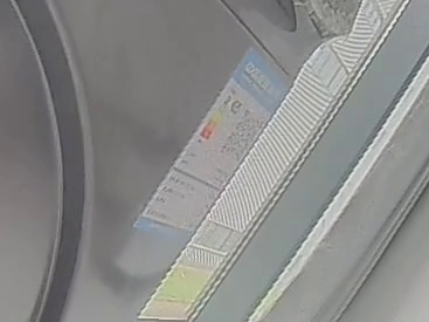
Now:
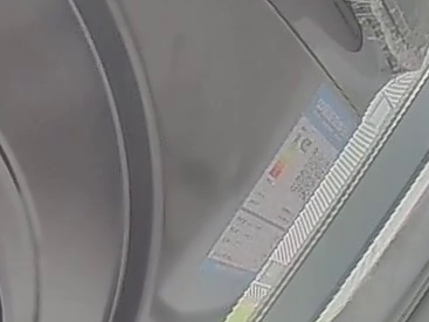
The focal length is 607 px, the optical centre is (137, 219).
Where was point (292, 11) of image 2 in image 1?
out of view
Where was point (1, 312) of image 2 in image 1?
out of view
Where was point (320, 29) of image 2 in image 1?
out of view
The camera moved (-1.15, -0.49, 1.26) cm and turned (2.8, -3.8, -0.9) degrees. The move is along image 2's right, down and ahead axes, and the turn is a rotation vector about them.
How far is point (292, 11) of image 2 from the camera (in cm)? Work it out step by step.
Match in image 1: out of view, so can't triangulate
Estimated depth ≈ 23.7 cm
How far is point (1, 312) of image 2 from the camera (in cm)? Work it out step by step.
Match in image 1: out of view, so can't triangulate
Estimated depth ≈ 24.0 cm
